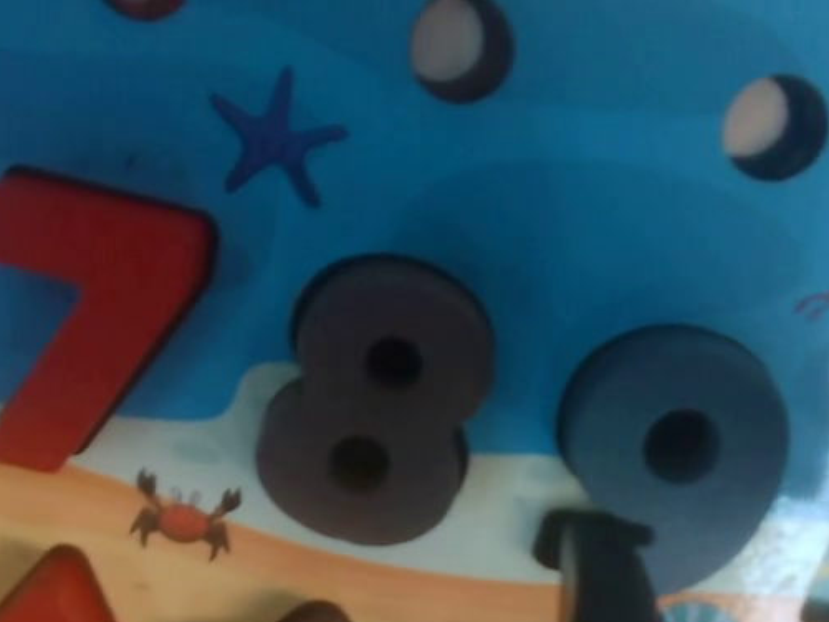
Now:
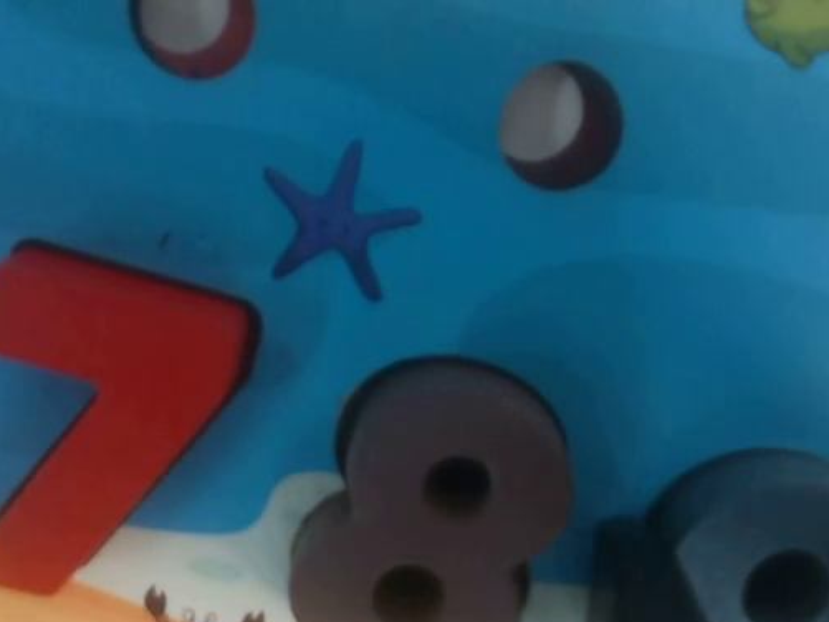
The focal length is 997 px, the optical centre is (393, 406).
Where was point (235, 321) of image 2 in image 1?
[195, 229]
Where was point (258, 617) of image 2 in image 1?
[236, 494]
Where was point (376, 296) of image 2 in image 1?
[315, 204]
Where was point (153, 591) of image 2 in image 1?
[143, 473]
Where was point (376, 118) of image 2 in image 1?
[304, 45]
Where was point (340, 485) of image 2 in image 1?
[297, 373]
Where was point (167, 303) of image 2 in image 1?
[135, 214]
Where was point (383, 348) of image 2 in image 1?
[325, 249]
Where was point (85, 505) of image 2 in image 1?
[78, 395]
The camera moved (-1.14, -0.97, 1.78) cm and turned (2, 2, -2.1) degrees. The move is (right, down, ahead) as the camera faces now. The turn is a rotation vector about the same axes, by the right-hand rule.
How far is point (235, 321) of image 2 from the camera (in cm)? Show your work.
Match in image 1: (195, 229)
Lens distortion: small
Without the rotation = (195, 229) rotated by (-2, -2, 2.1) degrees = (166, 256)
Disparity in x = 166 − 235 = -69 px
Pixels from centre = 166 − 393 = -227 px
Depth = (focal length × move right − pixels from centre × move ahead) ÷ disparity = (997 × (-1.14) − (-227) × 1.78) ÷ (-69) = (-1136.58 − (-404.06)) ÷ (-69) = -732.52 ÷ (-69) = 10.6 cm
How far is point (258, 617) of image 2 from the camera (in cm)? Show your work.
Match in image 1: (236, 494)
Lens distortion: small
Without the rotation = (236, 494) rotated by (-2, -2, 2.1) degrees = (196, 523)
Disparity in y = 523 − 617 = -94 px
Pixels from centre = 523 − 406 = 117 px
Depth = (focal length × move down − pixels from centre × move ahead) ÷ disparity = (997 × (-0.97) − 117 × 1.78) ÷ (-94) = (-967.09 − 208.26) ÷ (-94) = -1175.35 ÷ (-94) = 12.5 cm
